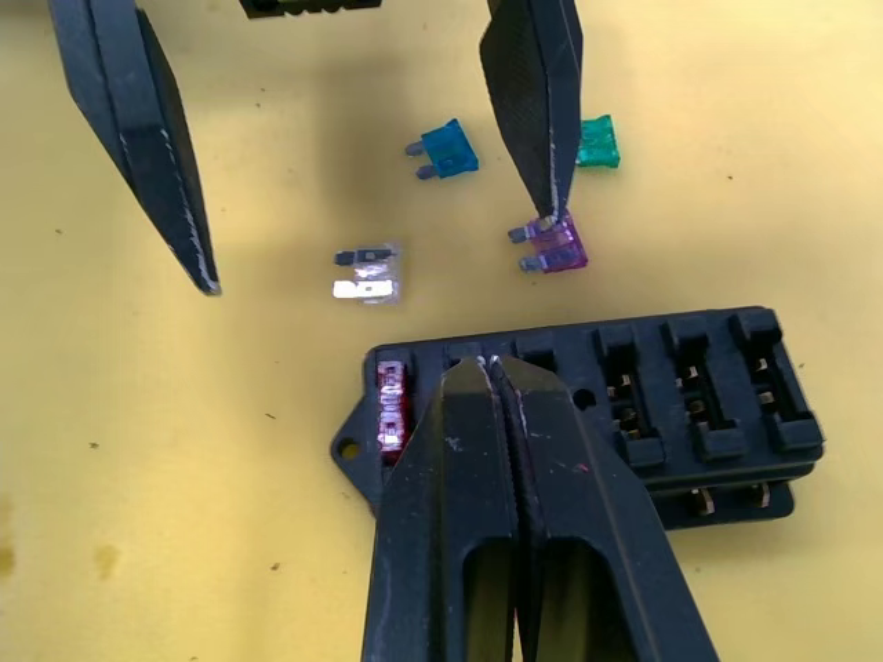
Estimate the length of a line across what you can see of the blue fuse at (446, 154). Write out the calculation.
Physical size ≈ 1.7 cm
Opposite edges: (418, 169), (469, 142)
Size in the image = √((469 - 418)² + (169 - 142)²) = 58 px
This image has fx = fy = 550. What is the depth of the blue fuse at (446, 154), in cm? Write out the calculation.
Depth = focal length · physical size / size in the image = 550 · 1.7 / 58 = 16.1 cm
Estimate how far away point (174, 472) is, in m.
0.131
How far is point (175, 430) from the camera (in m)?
0.135
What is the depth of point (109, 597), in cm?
12.0
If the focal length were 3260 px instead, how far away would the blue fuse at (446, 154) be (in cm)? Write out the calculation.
Depth = focal length · physical size / size in the image = 3260 · 1.7 / 58 = 95.6 cm
